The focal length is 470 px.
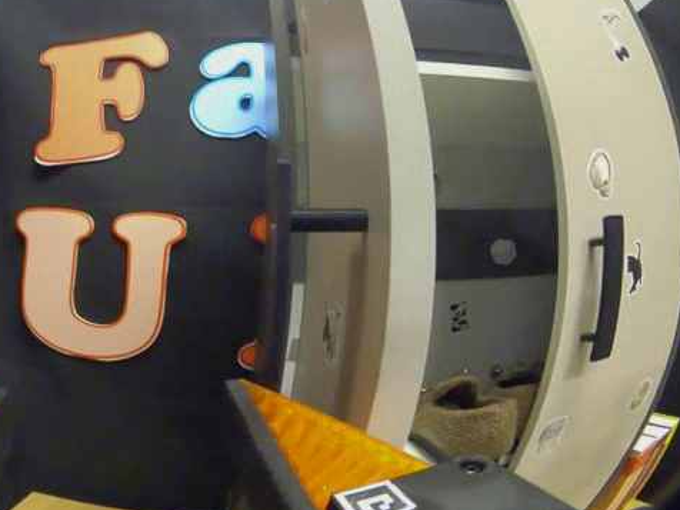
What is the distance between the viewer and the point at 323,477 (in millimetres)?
105

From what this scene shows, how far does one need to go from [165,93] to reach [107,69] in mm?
147

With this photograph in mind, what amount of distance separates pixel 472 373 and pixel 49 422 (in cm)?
80.5

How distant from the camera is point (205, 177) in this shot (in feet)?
2.66

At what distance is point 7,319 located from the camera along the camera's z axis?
0.73m

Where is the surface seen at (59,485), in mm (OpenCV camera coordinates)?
(-522, 621, 774)

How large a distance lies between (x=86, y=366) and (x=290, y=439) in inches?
31.89

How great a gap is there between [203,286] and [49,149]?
1.459ft

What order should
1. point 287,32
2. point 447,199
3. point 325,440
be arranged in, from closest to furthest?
point 325,440
point 287,32
point 447,199

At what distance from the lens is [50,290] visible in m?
0.74

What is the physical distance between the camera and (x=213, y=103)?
82.5cm

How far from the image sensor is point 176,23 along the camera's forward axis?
825mm

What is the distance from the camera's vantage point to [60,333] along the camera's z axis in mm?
752

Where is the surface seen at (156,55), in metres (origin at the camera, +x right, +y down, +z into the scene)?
(-0.351, -0.470, 0.803)

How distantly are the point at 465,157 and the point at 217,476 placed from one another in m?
0.79

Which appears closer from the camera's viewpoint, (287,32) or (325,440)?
(325,440)

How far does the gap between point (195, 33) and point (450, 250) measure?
704mm

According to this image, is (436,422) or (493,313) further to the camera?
(493,313)

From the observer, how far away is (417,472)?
10.2 cm

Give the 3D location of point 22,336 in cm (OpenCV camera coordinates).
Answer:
(-60.1, 21.2, 73.9)

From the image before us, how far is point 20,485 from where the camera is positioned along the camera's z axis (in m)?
0.76

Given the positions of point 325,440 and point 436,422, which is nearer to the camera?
point 325,440

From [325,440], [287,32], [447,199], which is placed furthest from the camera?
[447,199]
